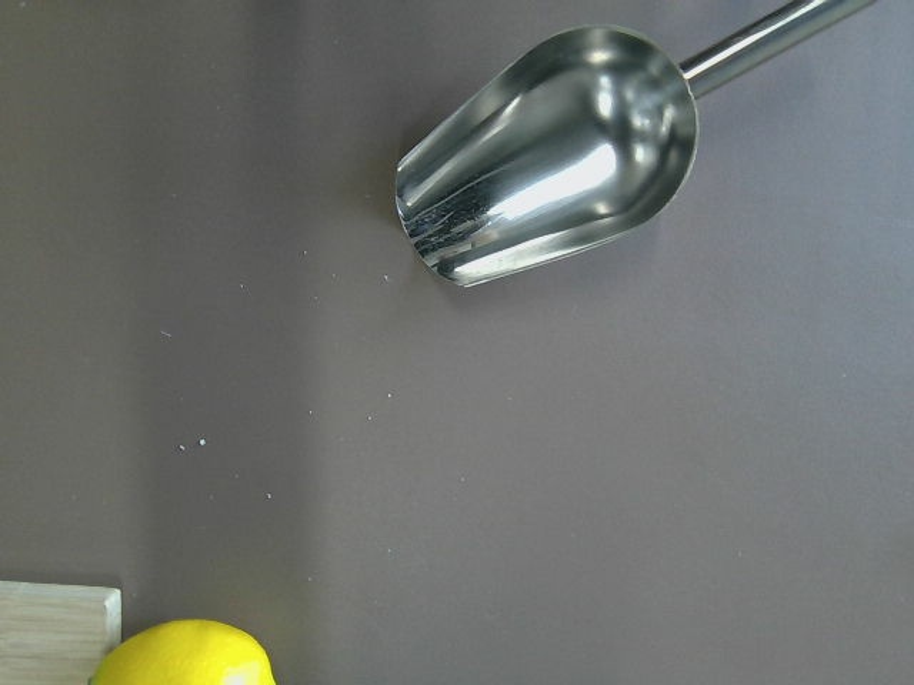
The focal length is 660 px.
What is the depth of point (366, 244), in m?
0.347
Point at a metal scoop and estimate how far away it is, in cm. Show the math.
Position in the image: (559, 150)
Opposite edges: (571, 30), (684, 180)
Apparent size = sqrt((684 - 571)^2 + (180 - 30)^2) = 188 px
Physical size ≈ 8.8 cm
Depth = focal length * physical size / apparent size = 660 * 8.8 / 188 = 30.9 cm
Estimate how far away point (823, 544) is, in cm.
38.0
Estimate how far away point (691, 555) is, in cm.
37.6
